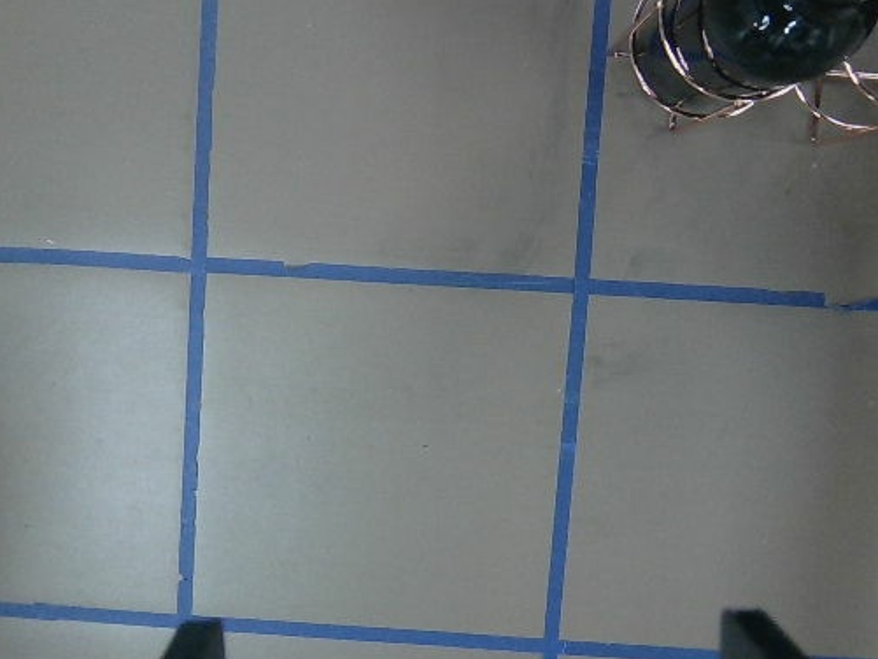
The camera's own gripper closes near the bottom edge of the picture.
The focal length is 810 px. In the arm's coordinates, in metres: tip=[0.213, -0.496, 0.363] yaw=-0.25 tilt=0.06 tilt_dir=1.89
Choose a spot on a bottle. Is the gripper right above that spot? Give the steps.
Bottle: at (785, 0)
Going straight down, the gripper lands at: (447, 400)
Error right in the image ≈ 0.136 m
Error up in the image ≈ 0.183 m
Image right, in the arm's axes = (cos(yaw), sin(yaw)) = (cos(-0.25), sin(-0.25)) = (0.969, -0.247)
Image up, in the arm's axes = (-sin(yaw), cos(yaw)) = (0.247, 0.969)
Move = error right * image right + error up * image up = 0.136 * (0.969, -0.247) + 0.183 * (0.247, 0.969) = (0.177, 0.144) m
Target = tip + move = (0.213, -0.496) + (0.177, 0.144) = (0.390, -0.352) m
Length of the move = sqrt(0.177^2 + 0.144^2) = 0.228 m
Lined up (within 0.02 m)? 0.228 >= 0.02, so no
